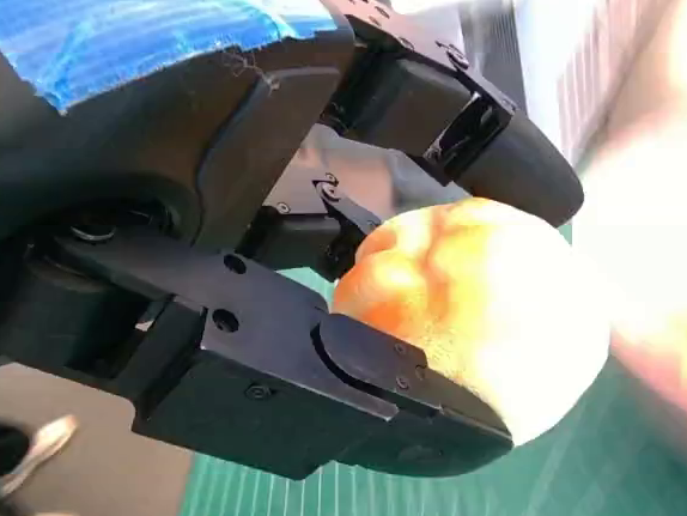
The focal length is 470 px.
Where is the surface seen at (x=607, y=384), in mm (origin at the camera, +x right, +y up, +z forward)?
(149, -72, 267)

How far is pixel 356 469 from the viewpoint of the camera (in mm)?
268

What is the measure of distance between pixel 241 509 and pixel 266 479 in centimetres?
2.1

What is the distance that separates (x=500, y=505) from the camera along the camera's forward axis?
0.750ft

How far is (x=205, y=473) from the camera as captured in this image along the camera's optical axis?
0.967 ft

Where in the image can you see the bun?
(485,305)

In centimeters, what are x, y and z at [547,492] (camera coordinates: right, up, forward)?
(9.9, -11.4, 22.8)

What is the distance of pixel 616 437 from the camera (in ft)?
0.788

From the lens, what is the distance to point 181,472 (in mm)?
300

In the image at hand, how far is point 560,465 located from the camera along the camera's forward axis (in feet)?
0.778

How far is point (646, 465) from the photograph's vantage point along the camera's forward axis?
0.741 feet

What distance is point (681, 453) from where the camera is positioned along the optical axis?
22.6 cm
